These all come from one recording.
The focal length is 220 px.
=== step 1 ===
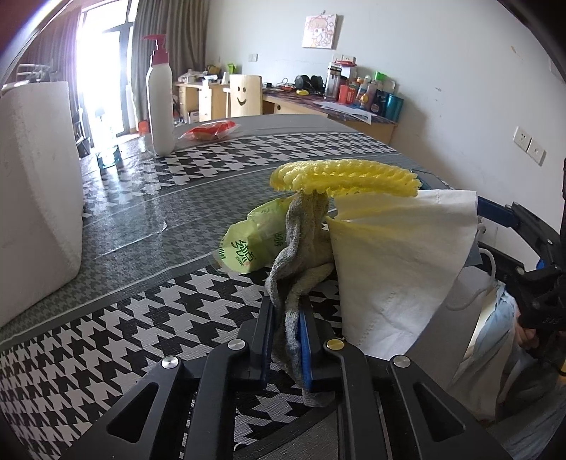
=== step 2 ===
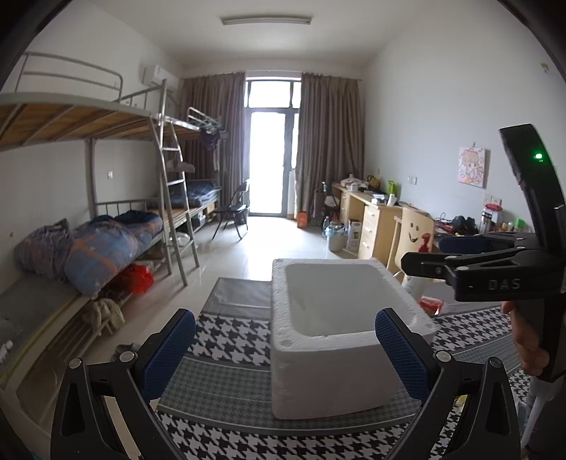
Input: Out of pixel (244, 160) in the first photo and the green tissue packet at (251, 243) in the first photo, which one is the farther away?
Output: Pixel (244, 160) in the first photo.
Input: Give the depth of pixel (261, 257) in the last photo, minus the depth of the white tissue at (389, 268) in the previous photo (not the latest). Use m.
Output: 2.347 meters.
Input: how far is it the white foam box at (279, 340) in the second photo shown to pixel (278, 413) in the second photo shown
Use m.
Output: 0.135 meters.
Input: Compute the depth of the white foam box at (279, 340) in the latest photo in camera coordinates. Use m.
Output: 0.177 meters.
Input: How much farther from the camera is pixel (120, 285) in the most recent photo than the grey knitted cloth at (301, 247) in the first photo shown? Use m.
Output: 1.260 meters.
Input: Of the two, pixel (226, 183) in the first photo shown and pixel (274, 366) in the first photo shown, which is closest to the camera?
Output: Pixel (274, 366) in the first photo shown.
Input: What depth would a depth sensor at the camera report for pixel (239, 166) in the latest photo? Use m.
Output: 3.505 meters.
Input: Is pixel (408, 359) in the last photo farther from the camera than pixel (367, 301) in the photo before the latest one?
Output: Nope.
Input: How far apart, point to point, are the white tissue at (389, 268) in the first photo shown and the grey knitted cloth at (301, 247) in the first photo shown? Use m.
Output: 0.050 meters.
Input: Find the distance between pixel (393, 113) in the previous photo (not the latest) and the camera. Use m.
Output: 0.882 meters.
